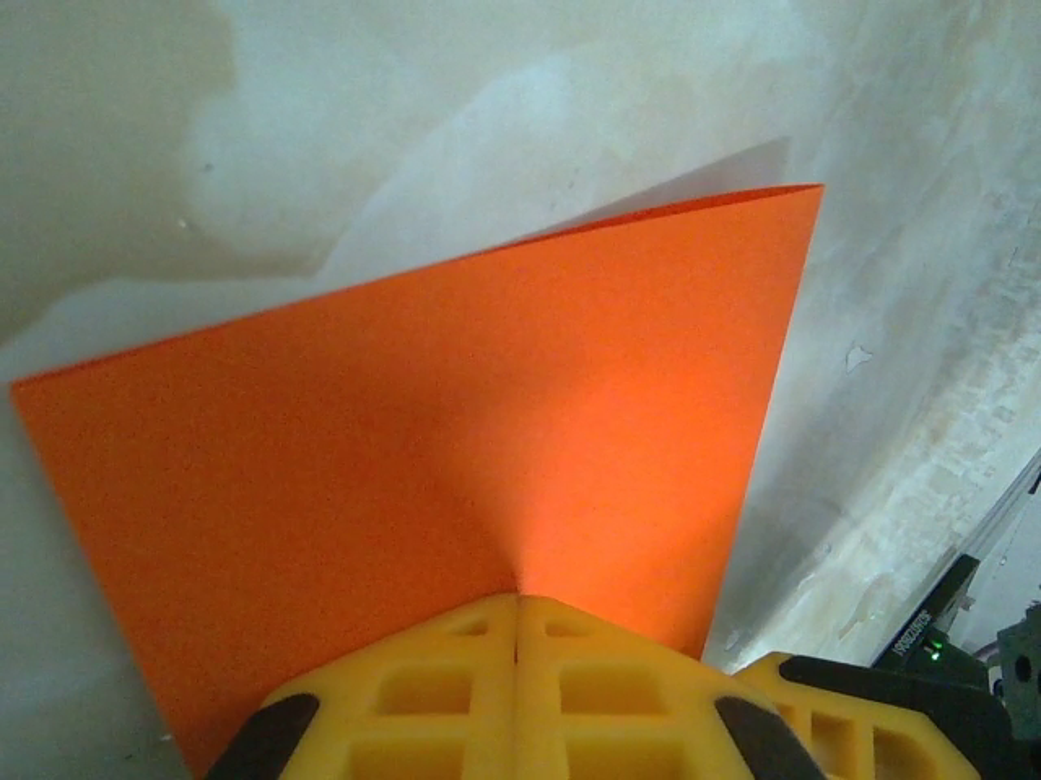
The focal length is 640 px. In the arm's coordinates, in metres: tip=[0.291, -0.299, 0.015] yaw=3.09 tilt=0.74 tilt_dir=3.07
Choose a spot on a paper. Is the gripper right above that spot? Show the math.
Paper: pixel (457, 441)
Going straight down, the gripper lands at: (509, 623)
Error right in the picture ≈ -0.010 m
Error up in the picture ≈ 0.036 m
Picture right, in the arm's axes = (cos(yaw), sin(yaw)) = (cos(3.09), sin(3.09)) = (-0.999, 0.052)
Picture up, in the arm's axes = (-sin(yaw), cos(yaw)) = (-0.052, -0.999)
Move = error right * picture right + error up * picture up = -0.010 * (-0.999, 0.052) + 0.036 * (-0.052, -0.999) = (0.008, -0.036) m
Target = tip + move = (0.291, -0.299) + (0.008, -0.036) = (0.299, -0.335) m
Distance to move = sqrt(0.008^2 + (-0.036)^2) = 0.037 m
Lined up (within 0.02 m)? 0.037 >= 0.02, so no
